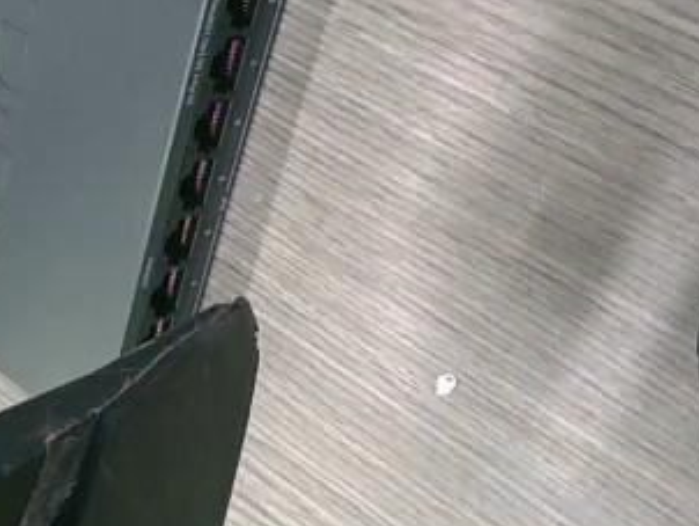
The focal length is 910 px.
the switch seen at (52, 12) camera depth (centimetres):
20.5
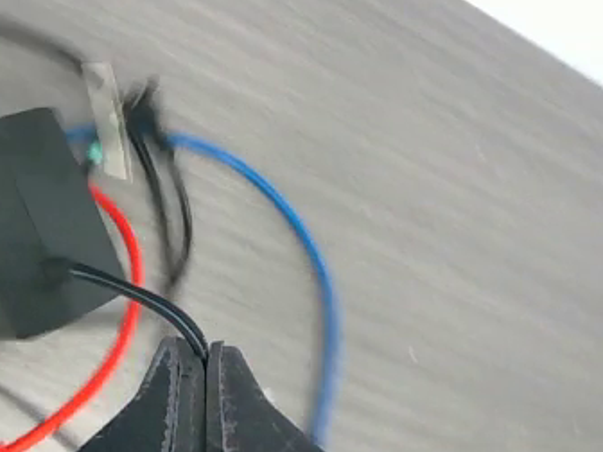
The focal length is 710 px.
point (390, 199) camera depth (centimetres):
49.8
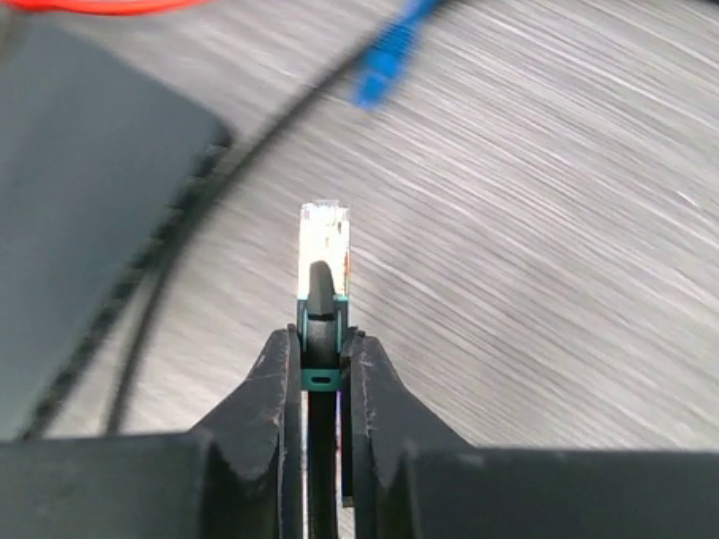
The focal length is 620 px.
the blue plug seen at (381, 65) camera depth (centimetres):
26.9
